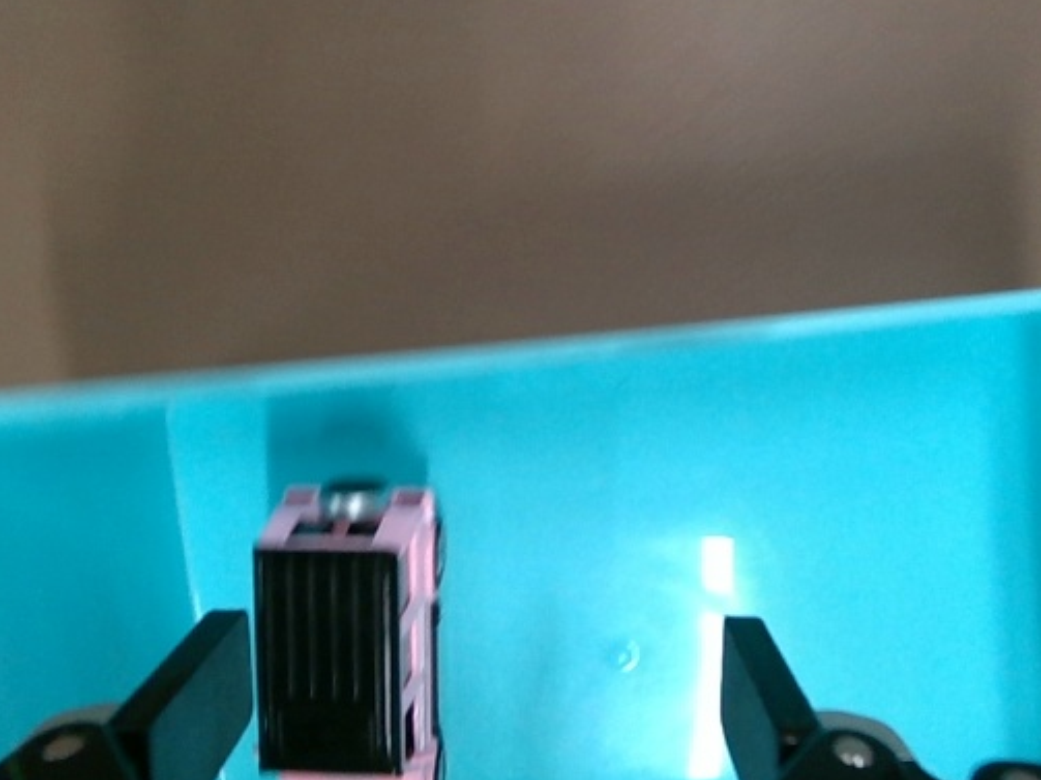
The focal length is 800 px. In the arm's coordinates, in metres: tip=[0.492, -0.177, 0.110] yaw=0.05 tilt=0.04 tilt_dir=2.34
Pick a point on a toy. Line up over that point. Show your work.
Toy: pixel (348, 555)
Spot straight below the gripper: (518, 487)
Error right in the image ≈ -0.045 m
Error up in the image ≈ -0.005 m
Image right, in the arm's axes = (cos(yaw), sin(yaw)) = (cos(0.05), sin(0.05)) = (0.999, 0.050)
Image up, in the arm's axes = (-sin(yaw), cos(yaw)) = (-0.050, 0.999)
Move = error right · image right + error up · image up = -0.045 · (0.999, 0.050) + (-0.005) · (-0.050, 0.999) = (-0.045, -0.007) m
Goal = tip + move = (0.492, -0.177) + (-0.045, -0.007) = (0.447, -0.184) m
Length of the move = √((-0.045)² + (-0.007)²) = 0.046 m
Lined up before the move (within 0.02 m)? 0.046 ≥ 0.02, so no
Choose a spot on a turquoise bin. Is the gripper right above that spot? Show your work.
Turquoise bin: pixel (946, 493)
Spot straight below the gripper: (518, 487)
Error right in the image ≈ 0.147 m
Error up in the image ≈ -0.003 m
Image right, in the arm's axes = (cos(yaw), sin(yaw)) = (cos(0.05), sin(0.05)) = (0.999, 0.050)
Image up, in the arm's axes = (-sin(yaw), cos(yaw)) = (-0.050, 0.999)
Move = error right · image right + error up · image up = 0.147 · (0.999, 0.050) + (-0.003) · (-0.050, 0.999) = (0.147, 0.004) m
Goal = tip + move = (0.492, -0.177) + (0.147, 0.004) = (0.639, -0.173) m
Length of the move = √(0.147² + 0.004²) = 0.147 m
Lined up (within 0.02 m)? 0.147 ≥ 0.02, so no
